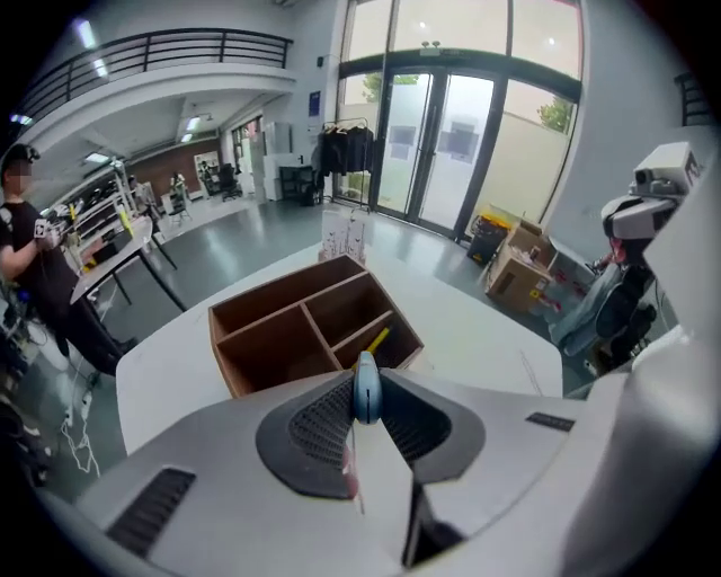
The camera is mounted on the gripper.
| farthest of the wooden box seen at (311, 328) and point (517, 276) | Point (517, 276) |
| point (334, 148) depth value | 2.1 m |
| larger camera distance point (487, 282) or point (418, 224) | Point (418, 224) |
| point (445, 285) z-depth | 0.4 m |
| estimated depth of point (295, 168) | 2.6 m |
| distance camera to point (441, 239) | 2.4 m |
